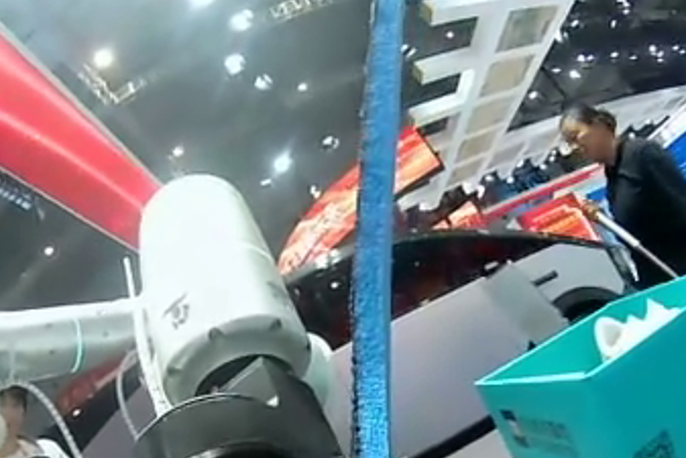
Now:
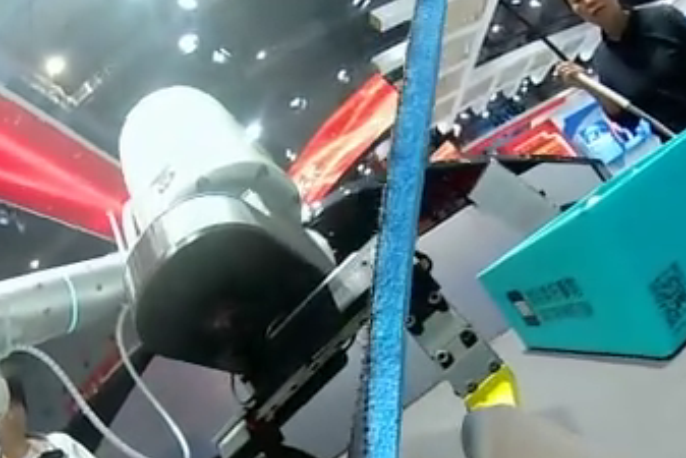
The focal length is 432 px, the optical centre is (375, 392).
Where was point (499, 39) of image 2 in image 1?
[535, 106]
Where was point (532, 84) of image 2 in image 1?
[560, 155]
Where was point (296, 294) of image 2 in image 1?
out of view
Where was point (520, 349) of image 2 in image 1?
out of view
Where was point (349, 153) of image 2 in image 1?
hidden
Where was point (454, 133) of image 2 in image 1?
[478, 194]
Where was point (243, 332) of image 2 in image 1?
out of view
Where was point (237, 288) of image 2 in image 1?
out of view
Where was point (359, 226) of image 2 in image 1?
hidden
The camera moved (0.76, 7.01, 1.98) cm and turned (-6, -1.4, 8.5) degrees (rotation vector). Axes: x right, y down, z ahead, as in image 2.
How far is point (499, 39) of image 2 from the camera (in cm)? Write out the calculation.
Match in image 1: (535, 106)
Lens distortion: too large to triangulate
Estimated depth ≈ 565.0 cm
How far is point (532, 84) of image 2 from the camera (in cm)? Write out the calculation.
Match in image 1: (560, 155)
Lens distortion: too large to triangulate
Estimated depth ≈ 604.0 cm
